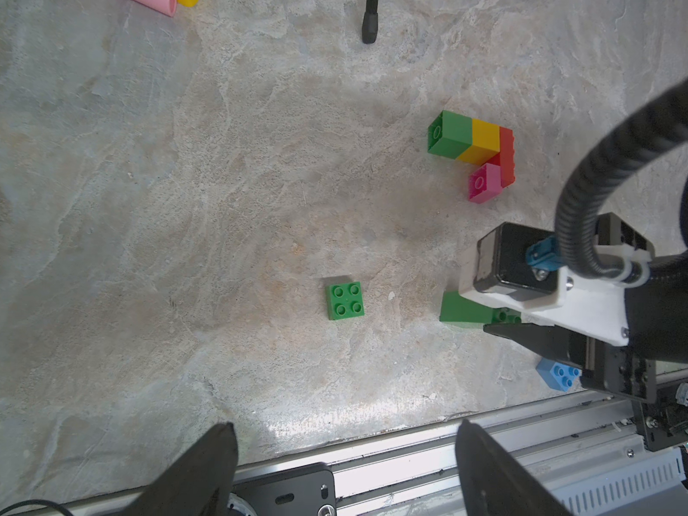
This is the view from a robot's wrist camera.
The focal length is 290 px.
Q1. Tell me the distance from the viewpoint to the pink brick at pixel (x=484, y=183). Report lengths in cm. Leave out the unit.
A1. 33.3

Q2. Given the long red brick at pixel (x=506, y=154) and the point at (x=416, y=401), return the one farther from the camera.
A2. long red brick at pixel (x=506, y=154)

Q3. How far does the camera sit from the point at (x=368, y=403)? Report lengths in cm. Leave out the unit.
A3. 27.8

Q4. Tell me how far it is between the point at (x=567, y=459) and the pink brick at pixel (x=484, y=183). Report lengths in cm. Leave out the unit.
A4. 31.6

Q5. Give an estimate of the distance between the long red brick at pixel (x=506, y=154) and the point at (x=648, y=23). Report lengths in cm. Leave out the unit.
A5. 44.1

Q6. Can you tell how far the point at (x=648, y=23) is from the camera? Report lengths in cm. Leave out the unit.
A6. 50.0

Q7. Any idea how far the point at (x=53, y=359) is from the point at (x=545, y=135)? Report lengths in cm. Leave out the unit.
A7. 57.7

